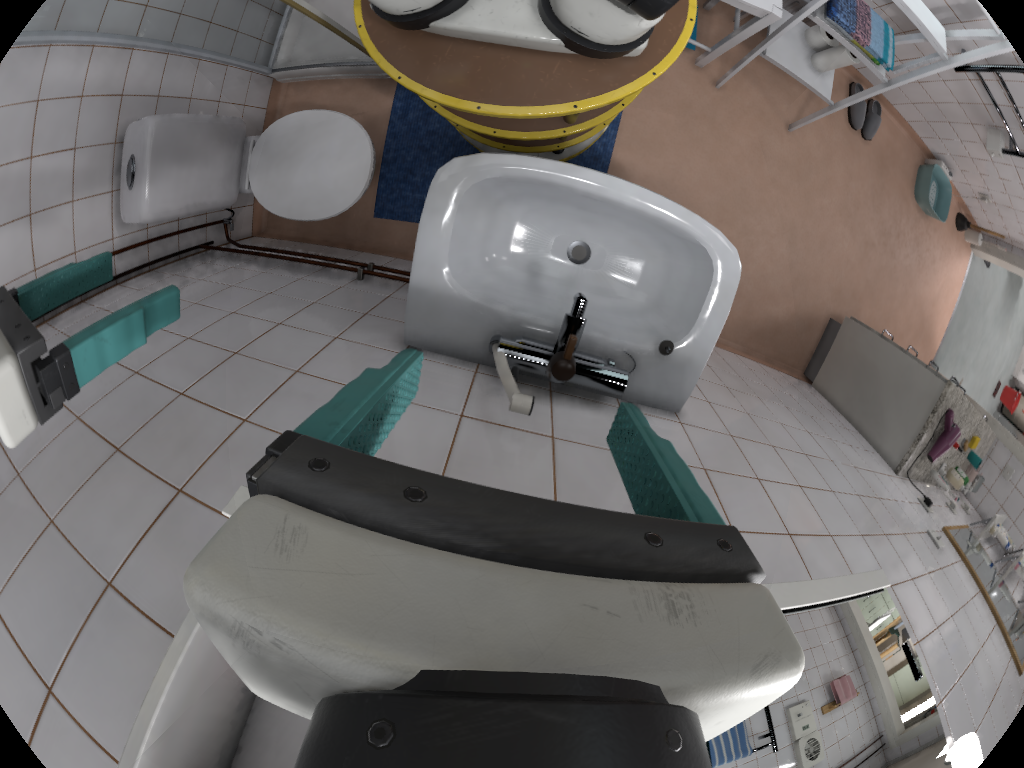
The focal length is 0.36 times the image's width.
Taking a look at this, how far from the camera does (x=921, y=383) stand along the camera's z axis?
781mm

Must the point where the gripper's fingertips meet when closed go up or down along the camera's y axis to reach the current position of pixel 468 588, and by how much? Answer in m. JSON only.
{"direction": "down", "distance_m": 0.023}

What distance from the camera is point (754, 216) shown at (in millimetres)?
1219

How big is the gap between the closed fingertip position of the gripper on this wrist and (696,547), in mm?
126

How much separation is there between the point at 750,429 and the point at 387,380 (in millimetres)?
960

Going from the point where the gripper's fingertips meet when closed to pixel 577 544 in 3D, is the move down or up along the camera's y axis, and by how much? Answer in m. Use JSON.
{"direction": "down", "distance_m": 0.023}

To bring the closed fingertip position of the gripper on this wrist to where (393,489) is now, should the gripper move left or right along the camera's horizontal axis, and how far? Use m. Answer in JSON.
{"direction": "left", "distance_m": 0.026}

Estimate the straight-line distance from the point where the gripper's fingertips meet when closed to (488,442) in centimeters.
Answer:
36.4

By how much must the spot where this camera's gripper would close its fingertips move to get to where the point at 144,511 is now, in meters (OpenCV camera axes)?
(-0.426, 0.139, 0.060)

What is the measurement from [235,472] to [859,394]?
2090mm

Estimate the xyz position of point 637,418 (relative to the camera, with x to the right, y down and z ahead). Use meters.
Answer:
(0.060, 0.016, 0.166)

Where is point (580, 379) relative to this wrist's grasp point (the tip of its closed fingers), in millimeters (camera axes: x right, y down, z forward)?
(124, -16, 486)

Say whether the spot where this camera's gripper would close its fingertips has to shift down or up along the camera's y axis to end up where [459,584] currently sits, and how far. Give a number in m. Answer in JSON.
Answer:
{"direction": "down", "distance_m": 0.023}

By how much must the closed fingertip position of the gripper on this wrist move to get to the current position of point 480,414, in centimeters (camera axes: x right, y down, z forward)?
(-5.5, 4.3, 41.0)

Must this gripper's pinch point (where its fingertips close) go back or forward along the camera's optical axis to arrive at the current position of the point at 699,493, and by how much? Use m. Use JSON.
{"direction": "back", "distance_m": 0.074}

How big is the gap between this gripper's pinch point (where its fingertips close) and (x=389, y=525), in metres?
0.13

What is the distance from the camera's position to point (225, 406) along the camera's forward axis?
43.4 cm

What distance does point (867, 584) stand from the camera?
0.665 feet

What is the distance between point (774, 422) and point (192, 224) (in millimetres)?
2139

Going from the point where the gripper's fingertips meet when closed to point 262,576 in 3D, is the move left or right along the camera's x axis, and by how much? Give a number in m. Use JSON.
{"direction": "left", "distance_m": 0.038}
